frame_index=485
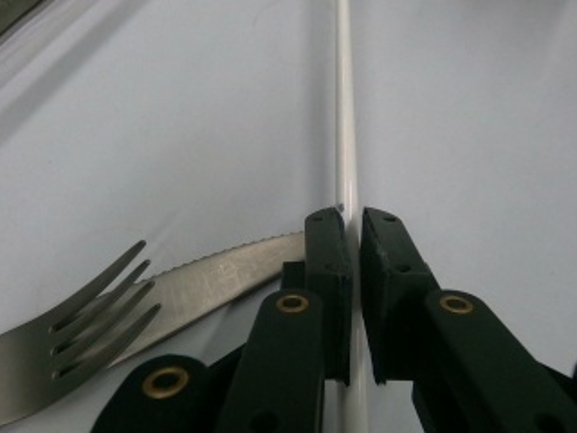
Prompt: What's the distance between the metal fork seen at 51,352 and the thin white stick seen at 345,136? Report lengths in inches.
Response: 4.2 inches

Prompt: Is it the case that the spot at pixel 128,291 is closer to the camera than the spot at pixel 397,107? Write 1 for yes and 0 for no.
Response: 1

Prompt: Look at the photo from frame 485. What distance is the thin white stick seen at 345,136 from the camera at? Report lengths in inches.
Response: 5.3 inches

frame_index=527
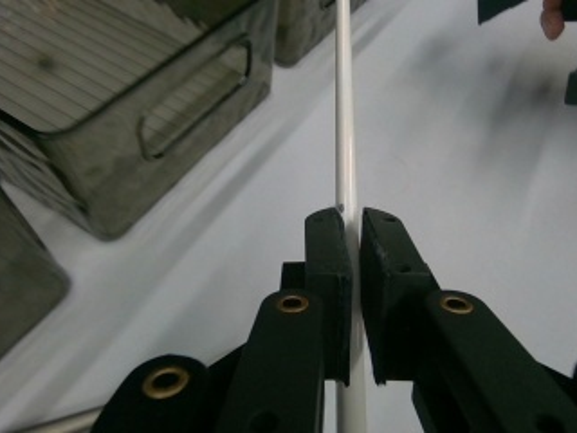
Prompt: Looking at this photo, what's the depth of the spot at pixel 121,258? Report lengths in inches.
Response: 7.7 inches

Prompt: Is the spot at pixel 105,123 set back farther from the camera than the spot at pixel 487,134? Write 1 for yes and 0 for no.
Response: 0

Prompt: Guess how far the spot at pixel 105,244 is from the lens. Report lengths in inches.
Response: 7.8 inches

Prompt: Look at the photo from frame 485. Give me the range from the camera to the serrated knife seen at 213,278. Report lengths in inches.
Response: 4.5 inches

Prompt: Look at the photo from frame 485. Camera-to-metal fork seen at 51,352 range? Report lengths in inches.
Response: 4.1 inches

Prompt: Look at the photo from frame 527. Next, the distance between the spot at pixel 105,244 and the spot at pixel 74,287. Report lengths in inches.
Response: 1.0 inches

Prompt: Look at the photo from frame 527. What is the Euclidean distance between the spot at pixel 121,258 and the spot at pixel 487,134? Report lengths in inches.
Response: 9.9 inches

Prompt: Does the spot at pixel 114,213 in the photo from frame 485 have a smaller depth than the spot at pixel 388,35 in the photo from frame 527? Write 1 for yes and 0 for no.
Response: 1

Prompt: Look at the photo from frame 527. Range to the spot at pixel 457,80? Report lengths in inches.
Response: 11.9 inches

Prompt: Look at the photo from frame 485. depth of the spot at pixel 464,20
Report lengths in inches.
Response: 6.3 inches

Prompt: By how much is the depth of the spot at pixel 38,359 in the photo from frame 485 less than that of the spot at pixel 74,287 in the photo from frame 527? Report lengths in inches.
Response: 3.2 inches

